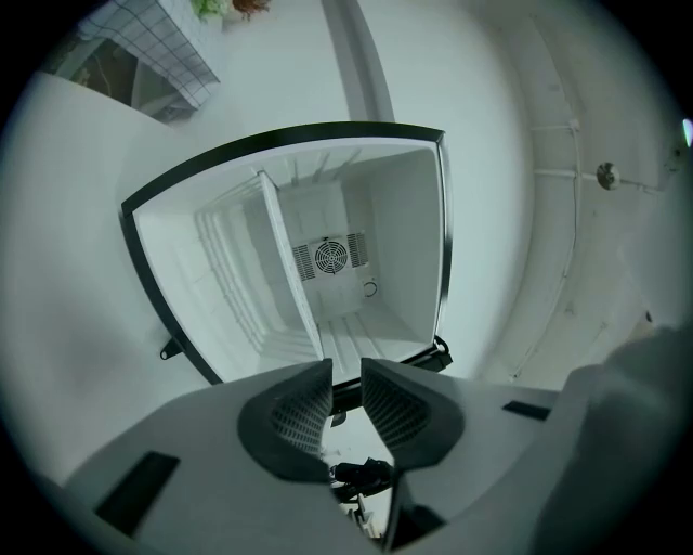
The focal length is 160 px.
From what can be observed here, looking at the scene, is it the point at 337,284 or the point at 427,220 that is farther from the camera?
the point at 337,284

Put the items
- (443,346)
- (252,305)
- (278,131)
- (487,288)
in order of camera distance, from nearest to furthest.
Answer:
(278,131), (443,346), (252,305), (487,288)

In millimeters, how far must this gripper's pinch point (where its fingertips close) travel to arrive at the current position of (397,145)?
239

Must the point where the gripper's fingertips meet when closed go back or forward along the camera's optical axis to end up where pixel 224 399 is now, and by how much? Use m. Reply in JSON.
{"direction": "back", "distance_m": 0.059}

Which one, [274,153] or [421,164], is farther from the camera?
[421,164]

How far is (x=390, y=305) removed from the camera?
0.456 meters

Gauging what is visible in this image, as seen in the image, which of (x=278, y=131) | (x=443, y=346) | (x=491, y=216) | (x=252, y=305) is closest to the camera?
(x=278, y=131)

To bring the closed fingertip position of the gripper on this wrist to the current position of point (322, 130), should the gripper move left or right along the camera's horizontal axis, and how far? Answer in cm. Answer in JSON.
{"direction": "left", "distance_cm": 3.5}

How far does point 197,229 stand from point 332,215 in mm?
297

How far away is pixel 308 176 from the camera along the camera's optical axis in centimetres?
25.1

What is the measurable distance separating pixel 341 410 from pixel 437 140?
483 millimetres

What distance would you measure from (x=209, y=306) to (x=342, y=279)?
31.8cm

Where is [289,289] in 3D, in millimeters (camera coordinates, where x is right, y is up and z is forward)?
(-154, -32, 425)

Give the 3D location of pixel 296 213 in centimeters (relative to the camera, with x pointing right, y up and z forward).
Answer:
(-11.8, 15.2, 35.7)

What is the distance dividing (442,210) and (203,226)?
445 mm

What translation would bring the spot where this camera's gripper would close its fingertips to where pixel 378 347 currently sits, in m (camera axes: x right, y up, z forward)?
(0.063, -0.102, 0.239)

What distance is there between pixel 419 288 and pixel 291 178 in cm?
31.3

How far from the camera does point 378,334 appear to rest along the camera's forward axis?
385 mm

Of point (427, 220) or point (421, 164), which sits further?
point (427, 220)

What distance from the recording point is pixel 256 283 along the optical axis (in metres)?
0.396

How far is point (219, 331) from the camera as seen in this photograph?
26.6 centimetres

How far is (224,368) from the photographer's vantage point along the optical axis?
246 millimetres

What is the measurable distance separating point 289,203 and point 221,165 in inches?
8.65

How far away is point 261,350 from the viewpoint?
1.273ft

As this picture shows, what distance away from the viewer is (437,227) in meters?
0.229

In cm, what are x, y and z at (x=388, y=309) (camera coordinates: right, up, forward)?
(11.8, -9.0, 45.9)

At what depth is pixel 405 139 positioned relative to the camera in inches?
6.56
